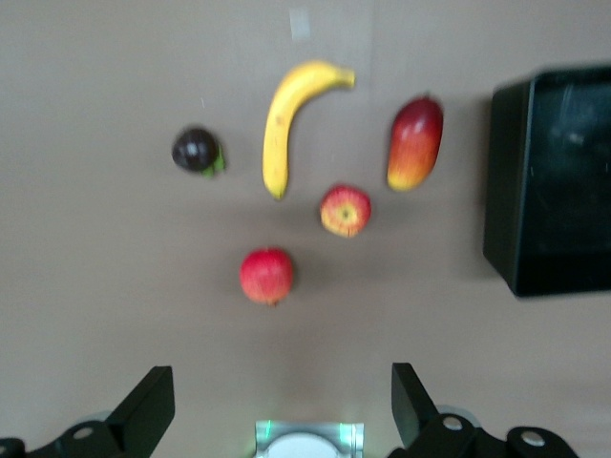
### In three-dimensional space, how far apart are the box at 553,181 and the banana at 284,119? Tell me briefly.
approx 0.375 meters

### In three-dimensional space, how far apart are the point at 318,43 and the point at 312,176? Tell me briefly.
approx 0.172 meters

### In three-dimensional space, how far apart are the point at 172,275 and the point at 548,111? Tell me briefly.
approx 0.581 meters

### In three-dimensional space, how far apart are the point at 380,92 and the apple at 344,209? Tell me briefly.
approx 0.165 meters

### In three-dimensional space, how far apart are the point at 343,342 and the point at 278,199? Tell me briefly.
approx 0.256 meters

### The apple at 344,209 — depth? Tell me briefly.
That's 0.477 meters.

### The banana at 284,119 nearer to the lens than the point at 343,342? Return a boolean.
true

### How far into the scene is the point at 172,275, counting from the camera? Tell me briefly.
0.582 meters.

